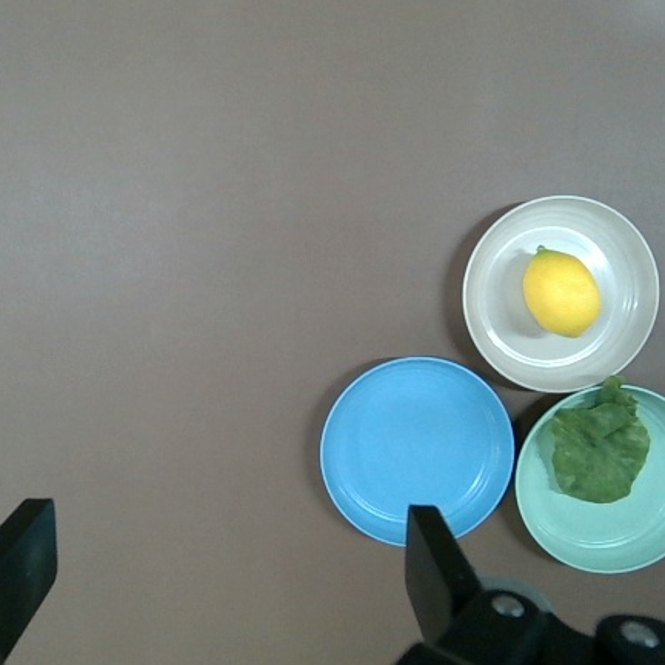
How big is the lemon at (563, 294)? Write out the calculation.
True size ≈ 7.4 cm
Edges: (525, 275), (599, 312)
Size in the image = √((599 − 525)² + (312 − 275)²) = 83 px
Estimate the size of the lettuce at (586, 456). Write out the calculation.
True size ≈ 10.4 cm
Edges: (555, 478), (640, 421)
Size in the image = √((640 − 555)² + (478 − 421)²) = 102 px
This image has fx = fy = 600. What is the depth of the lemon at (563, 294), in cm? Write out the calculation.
Distance from the camera = focal length × true size / size in the image = 600 × 7.4 / 83 = 53.5 cm
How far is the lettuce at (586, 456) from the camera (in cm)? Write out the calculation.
Distance from the camera = focal length × true size / size in the image = 600 × 10.4 / 102 = 61.2 cm
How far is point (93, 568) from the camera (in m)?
0.644
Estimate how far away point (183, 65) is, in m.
0.608
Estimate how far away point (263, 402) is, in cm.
63.1
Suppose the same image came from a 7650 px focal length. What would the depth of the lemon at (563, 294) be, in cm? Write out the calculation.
Distance from the camera = focal length × true size / size in the image = 7650 × 7.4 / 83 = 682.0 cm
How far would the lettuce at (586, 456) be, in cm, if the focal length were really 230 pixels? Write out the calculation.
Distance from the camera = focal length × true size / size in the image = 230 × 10.4 / 102 = 23.5 cm
